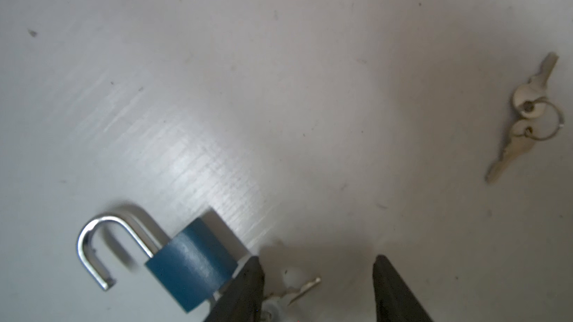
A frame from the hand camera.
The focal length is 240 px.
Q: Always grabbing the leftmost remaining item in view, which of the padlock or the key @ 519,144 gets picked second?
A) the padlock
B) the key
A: B
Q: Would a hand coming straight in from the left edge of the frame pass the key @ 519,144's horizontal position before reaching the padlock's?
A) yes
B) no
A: B
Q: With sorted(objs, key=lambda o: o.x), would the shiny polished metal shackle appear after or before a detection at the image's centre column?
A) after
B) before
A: B
